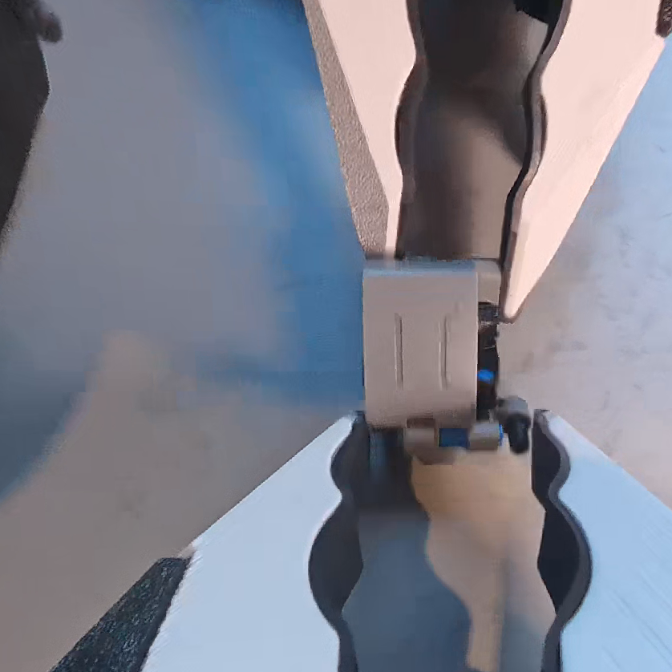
Which is the more faraway one, the point at (257, 58) or the point at (176, 560)? Use a full sentence. From the camera's viewpoint, the farther of the point at (257, 58) and the point at (176, 560) is the point at (257, 58).
Which is the more faraway one, the point at (166, 456) or the point at (97, 669)? Use a full sentence. From the camera's viewpoint, the farther of the point at (166, 456) and the point at (97, 669) is the point at (166, 456).
Which is the more faraway one, the point at (209, 308) or the point at (613, 98)? Use a full sentence. From the camera's viewpoint, the farther of the point at (209, 308) and the point at (613, 98) is the point at (209, 308).
Give the depth of the point at (116, 404) relative to the camera. Answer in meters. Use a full sentence. The image puts the point at (116, 404) at a depth of 0.182 meters.
